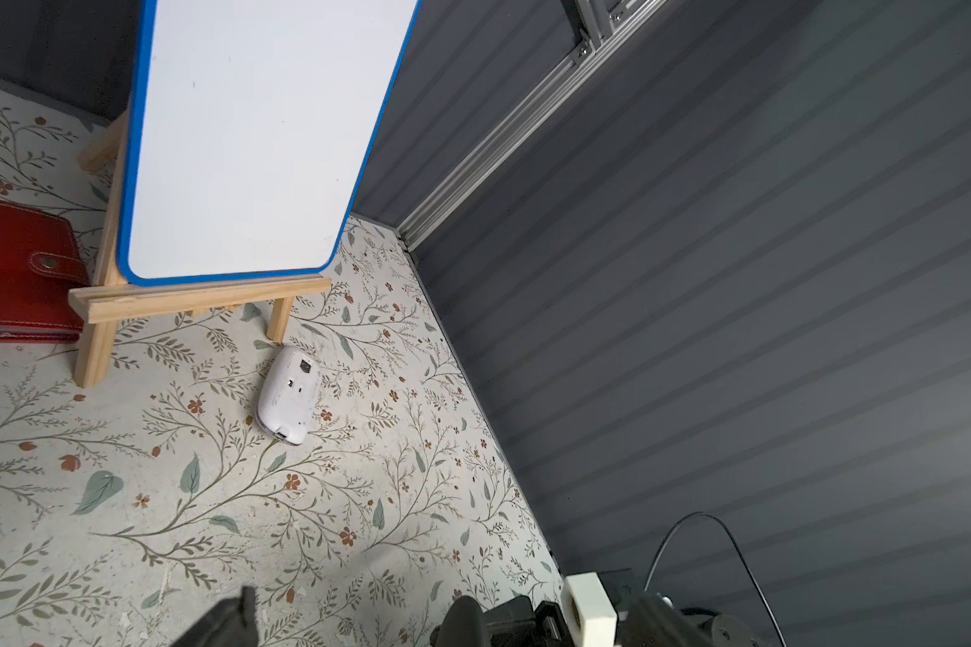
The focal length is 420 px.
Test item: indicate whether the red wallet is located left or right of the gripper.
left

Test item: indicate whether the white mouse is located left or right of the gripper.
left

In the wrist image, what vertical offset does the red wallet have from the end effector's pointing axis in inches?
0.7 inches up

